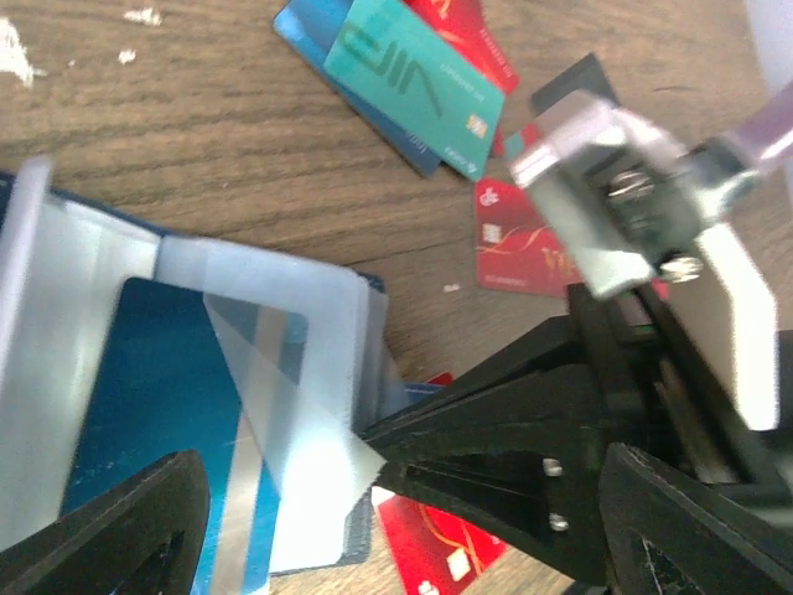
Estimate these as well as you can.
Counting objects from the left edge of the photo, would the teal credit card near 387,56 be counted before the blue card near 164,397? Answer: no
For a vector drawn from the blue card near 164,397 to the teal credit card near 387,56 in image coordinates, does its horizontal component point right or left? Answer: right
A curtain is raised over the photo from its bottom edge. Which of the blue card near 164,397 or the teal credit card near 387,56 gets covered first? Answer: the blue card
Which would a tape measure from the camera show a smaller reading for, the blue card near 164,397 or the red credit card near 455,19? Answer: the blue card
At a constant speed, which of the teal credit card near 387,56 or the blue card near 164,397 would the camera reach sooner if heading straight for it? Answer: the blue card
